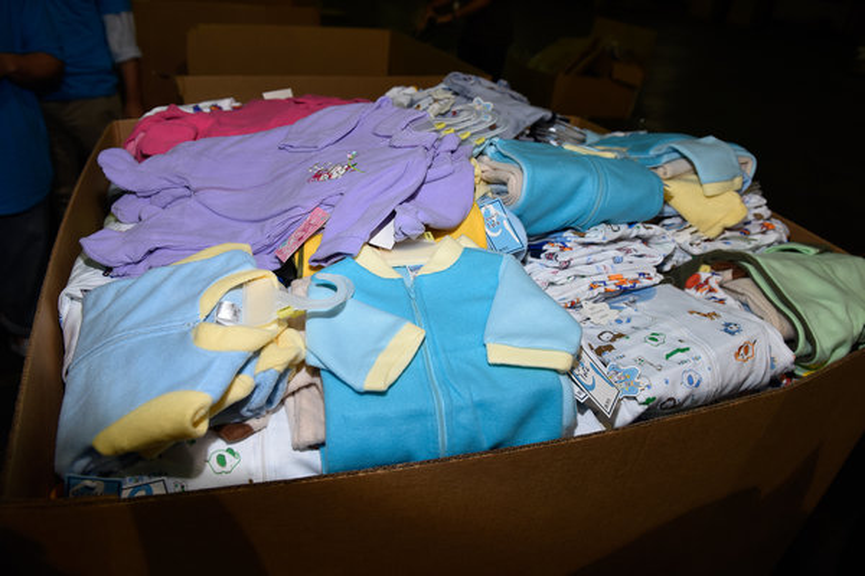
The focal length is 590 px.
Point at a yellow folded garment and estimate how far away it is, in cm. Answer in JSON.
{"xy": [704, 205], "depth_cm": 76.6}
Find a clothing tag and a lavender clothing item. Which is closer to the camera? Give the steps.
Clothing tag: at (596, 382), depth ≈ 54.4 cm
Lavender clothing item: at (286, 187), depth ≈ 69.6 cm
Depths: 54.4 < 69.6
Answer: clothing tag
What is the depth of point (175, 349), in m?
0.47
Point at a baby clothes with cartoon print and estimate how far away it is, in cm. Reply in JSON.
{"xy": [684, 352], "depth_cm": 59.0}
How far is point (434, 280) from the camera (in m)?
0.58
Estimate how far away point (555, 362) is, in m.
0.50
